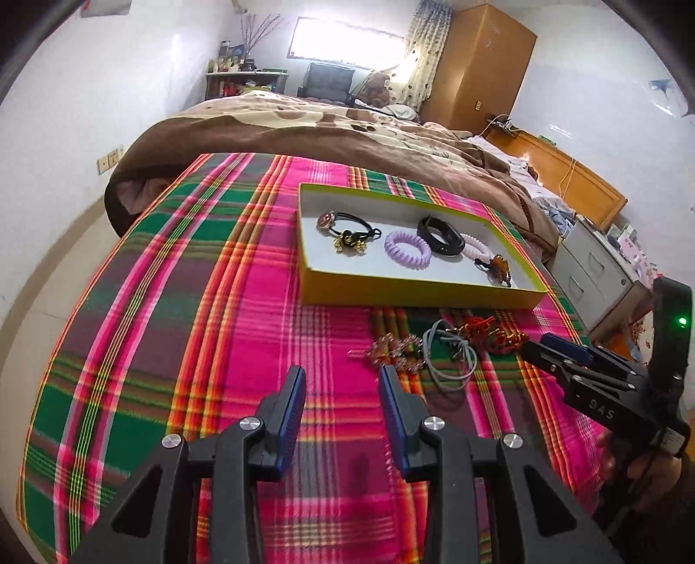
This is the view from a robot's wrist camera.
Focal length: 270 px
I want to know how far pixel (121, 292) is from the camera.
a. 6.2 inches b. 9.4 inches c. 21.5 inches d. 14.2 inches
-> a
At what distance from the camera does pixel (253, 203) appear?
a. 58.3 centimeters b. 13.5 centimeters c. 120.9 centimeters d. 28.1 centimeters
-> d
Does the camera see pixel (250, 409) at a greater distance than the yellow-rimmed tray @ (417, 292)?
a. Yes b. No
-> b
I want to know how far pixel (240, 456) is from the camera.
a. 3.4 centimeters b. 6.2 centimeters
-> b
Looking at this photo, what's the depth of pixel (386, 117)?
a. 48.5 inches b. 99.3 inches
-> a
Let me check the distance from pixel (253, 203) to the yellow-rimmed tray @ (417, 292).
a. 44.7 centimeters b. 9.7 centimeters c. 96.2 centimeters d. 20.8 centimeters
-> d
